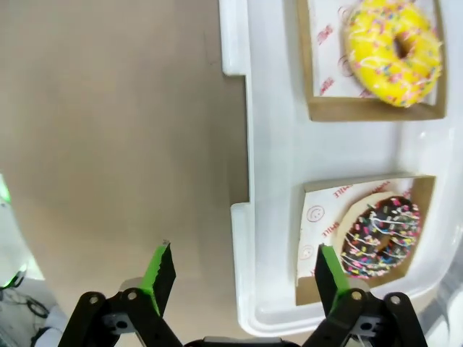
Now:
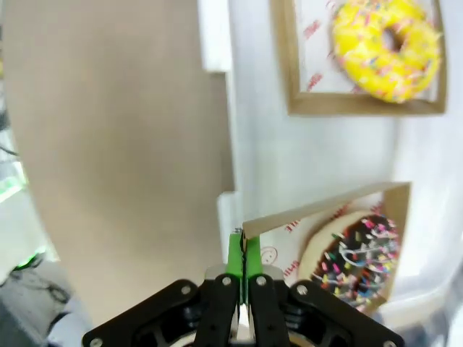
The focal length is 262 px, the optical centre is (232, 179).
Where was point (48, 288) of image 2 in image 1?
[26, 303]
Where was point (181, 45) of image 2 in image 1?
[190, 45]
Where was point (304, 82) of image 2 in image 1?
[318, 86]
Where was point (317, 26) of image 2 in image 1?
[329, 31]
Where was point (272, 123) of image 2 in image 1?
[285, 128]
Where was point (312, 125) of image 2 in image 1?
[323, 129]
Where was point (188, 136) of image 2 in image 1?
[196, 142]
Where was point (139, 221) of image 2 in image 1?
[140, 235]
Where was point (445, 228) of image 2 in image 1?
[439, 222]
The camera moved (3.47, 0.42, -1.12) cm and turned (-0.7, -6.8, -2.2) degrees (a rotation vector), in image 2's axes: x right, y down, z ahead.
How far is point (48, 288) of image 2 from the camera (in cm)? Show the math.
Same point in image 1: (26, 303)
Lens distortion: too large to triangulate
Depth by eye: about 169.7 cm
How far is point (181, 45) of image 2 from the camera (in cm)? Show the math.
Same point in image 1: (190, 45)
Lens distortion: too large to triangulate
Depth by eye: about 19.0 cm
